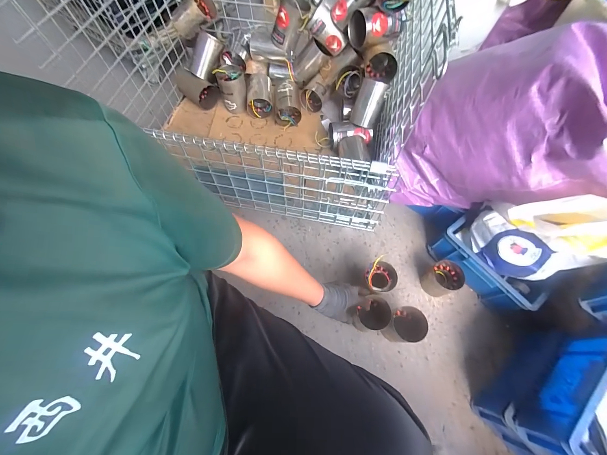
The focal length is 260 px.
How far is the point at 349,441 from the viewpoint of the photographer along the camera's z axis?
0.302 meters

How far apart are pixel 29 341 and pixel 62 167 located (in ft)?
0.322

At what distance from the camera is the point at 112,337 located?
0.594 ft

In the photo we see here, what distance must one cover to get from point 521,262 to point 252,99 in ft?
3.096

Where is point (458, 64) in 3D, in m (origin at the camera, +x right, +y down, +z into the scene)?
(0.385, -0.404, 0.650)

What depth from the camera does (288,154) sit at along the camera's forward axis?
1.968 ft

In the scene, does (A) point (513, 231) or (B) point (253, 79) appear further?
(B) point (253, 79)

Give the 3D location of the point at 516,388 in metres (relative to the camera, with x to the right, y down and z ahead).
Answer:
(0.524, 0.397, 0.645)

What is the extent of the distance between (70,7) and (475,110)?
3.990 ft

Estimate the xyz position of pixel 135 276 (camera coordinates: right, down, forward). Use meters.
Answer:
(-0.119, 0.035, 0.185)

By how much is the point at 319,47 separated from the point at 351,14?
5.47 inches

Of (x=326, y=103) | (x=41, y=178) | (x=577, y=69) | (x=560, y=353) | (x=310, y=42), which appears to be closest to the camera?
(x=41, y=178)

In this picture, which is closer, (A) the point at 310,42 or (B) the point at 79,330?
(B) the point at 79,330

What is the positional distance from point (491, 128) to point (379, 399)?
55.9 centimetres

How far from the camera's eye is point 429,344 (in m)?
0.786

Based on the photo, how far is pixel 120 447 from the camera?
20.5 centimetres

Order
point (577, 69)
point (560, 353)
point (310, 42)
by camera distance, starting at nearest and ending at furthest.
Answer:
point (577, 69)
point (560, 353)
point (310, 42)

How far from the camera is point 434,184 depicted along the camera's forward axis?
2.418 ft

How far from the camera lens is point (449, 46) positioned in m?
0.367

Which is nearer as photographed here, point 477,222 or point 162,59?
point 477,222

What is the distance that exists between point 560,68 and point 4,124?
70.0 cm

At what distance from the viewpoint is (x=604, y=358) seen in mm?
548

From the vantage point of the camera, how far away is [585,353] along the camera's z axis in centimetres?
58.7
